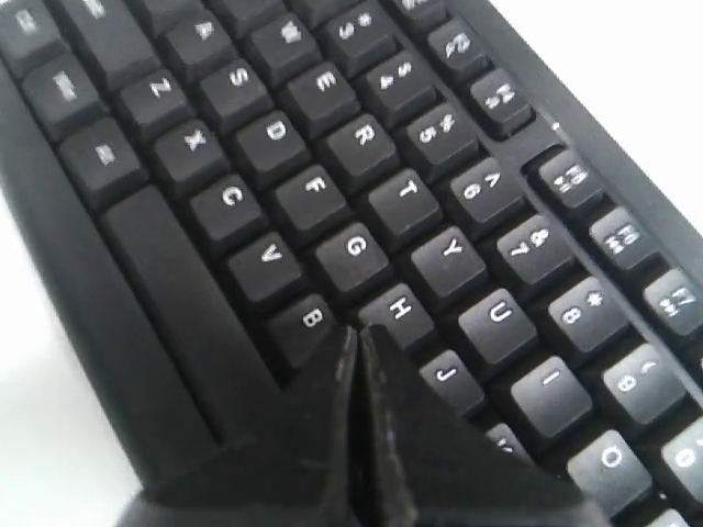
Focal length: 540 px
**From the fingertips, how far forward (along the gripper axis) is the keyboard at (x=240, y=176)?
1) 4.9 centimeters
2) 3.5 centimeters
3) 2.4 centimeters
4) 7.0 centimeters**
2

**Work out how much the end effector should move sideways and vertically to point at the keyboard.
1) 2.9 centimeters to the left, then 4.1 centimeters up
2) 2.9 centimeters to the right, then 4.1 centimeters up
3) 2.9 centimeters to the left, then 4.1 centimeters down
4) 2.9 centimeters to the right, then 4.1 centimeters down**
1

